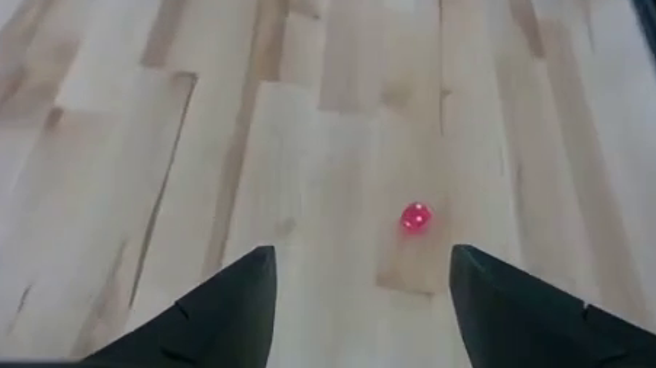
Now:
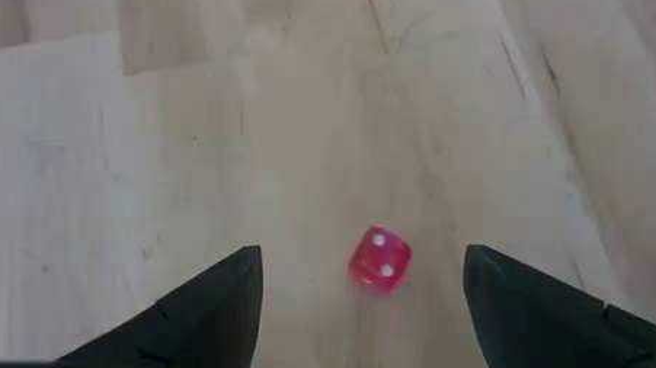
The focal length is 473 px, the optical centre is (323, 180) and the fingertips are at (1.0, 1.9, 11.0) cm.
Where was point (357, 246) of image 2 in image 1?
[406, 208]
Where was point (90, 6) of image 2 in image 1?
[309, 73]
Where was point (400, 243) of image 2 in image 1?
[428, 210]
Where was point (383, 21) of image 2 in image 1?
[445, 123]
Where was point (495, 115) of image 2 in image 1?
[486, 177]
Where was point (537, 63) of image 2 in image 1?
[513, 160]
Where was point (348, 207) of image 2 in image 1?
[406, 192]
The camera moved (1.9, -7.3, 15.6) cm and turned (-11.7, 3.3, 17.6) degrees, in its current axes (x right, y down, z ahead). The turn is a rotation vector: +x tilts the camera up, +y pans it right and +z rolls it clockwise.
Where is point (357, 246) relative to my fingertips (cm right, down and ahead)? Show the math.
Same point in image 1: (406, 208)
Lens distortion: small
Without the rotation = (406, 208) rotated by (11.7, -3.3, -17.6) degrees = (369, 90)
Disparity in y = 90 - 246 = -156 px
Pixels from centre = 90 - 180 = -90 px
Depth = (focal length * move down - pixels from centre * move ahead) / disparity = (473 * (-7.3) - (-90) * 15.6) / (-156) = (-3452.9 - (-1404)) / (-156) = -2048.9 / (-156) = 13.1 cm
Right of the camera = (x - centre x) * depth / focal length = (357 - 323) * 13.1 / 473 = 0.9 cm
Down from the camera = (y - centre y) * depth / focal length = (246 - 180) * 13.1 / 473 = 1.8 cm
Offset = (right, down, depth) - fingertips = (0.9, 1.8, 13.1) - (1.0, 1.9, 11.0) = (-0.1, -0.1, 2.1) cm
Between the fingers? no
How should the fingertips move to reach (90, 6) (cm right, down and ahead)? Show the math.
Same point in image 1: (309, 73)
Lens distortion: small
Without the rotation = (309, 73) rotated by (11.7, -3.3, -17.6) degrees = (230, -20)
Disparity in x = 230 - 90 = 140 px
Pixels from centre = 230 - 323 = -93 px
Depth = (focal length * move right - pixels from centre * move ahead) / disparity = (473 * 1.9 - (-93) * 15.6) / 140 = (898.7 - (-1450.8)) / 140 = 2349.5 / 140 = 16.8 cm
Right of the camera = (x - centre x) * depth / focal length = (90 - 323) * 16.8 / 473 = -8.3 cm
Down from the camera = (y - centre y) * depth / focal length = (6 - 180) * 16.8 / 473 = -6.2 cm
Offset = (right, down, depth) - fingertips = (-8.3, -6.2, 16.8) - (1.0, 1.9, 11.0) = (-9.3, -8.1, 5.8) cm
Between the fingers? no
